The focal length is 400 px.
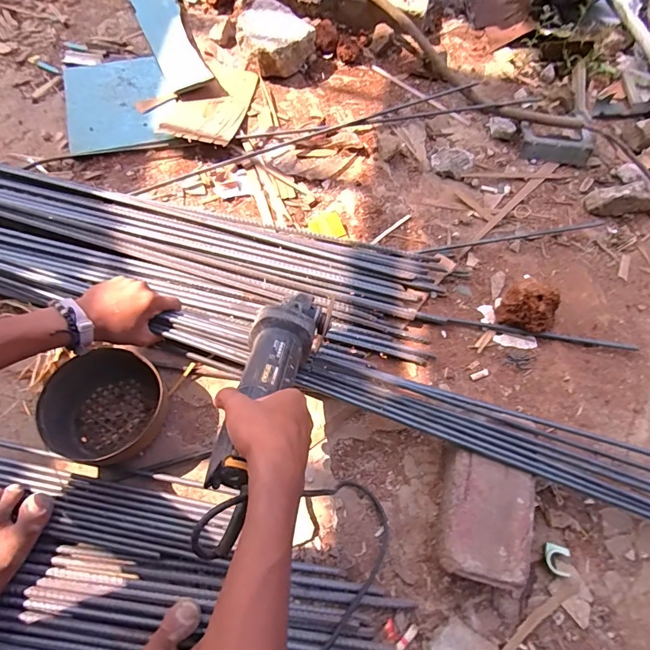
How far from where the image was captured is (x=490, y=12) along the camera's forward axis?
86.7 cm

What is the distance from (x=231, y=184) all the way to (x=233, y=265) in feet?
0.594

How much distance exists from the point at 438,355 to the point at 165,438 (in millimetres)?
408

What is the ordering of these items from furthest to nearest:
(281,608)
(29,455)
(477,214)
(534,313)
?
1. (477,214)
2. (534,313)
3. (29,455)
4. (281,608)

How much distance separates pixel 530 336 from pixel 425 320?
0.537 ft

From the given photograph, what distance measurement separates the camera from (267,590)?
254 mm

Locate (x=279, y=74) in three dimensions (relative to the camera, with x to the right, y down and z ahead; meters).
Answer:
(-0.093, -0.504, 0.806)

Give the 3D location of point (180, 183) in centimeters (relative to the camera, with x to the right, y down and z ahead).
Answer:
(-25.5, -24.9, 70.5)

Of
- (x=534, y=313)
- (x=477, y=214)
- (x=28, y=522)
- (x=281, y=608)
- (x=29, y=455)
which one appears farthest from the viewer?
(x=477, y=214)

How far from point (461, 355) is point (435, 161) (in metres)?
0.364

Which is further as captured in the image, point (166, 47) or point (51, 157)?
point (166, 47)

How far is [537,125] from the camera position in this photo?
2.497ft

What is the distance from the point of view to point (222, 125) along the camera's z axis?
2.448 ft

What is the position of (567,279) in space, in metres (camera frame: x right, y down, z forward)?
(0.396, -0.074, 0.652)

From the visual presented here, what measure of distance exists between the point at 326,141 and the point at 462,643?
2.541 ft

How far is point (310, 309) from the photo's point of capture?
1.663 ft

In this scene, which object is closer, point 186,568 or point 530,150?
point 186,568

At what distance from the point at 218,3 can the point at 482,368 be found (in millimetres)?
926

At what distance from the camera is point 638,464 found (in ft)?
1.650

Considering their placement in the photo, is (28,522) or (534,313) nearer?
(28,522)

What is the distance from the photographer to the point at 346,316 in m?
0.609

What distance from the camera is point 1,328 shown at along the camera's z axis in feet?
1.371

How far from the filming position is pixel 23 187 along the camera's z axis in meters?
0.650
